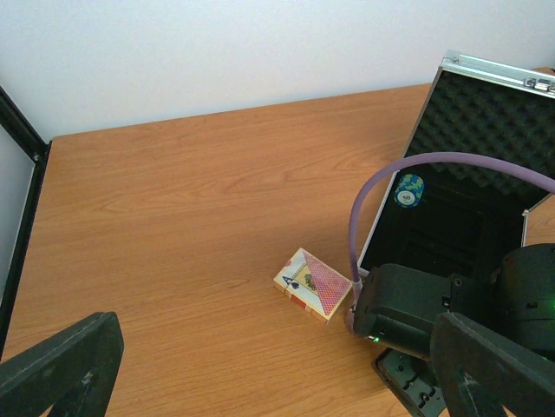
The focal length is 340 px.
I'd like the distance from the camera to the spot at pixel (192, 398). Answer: Approx. 39.7 cm
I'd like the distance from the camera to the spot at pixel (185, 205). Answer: Approx. 55.9 cm
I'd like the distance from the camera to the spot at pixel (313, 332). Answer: Approx. 44.2 cm
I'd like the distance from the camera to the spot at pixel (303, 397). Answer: Approx. 39.8 cm
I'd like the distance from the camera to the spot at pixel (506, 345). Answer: Approx. 7.0 cm
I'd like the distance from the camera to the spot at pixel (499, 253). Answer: Approx. 49.2 cm
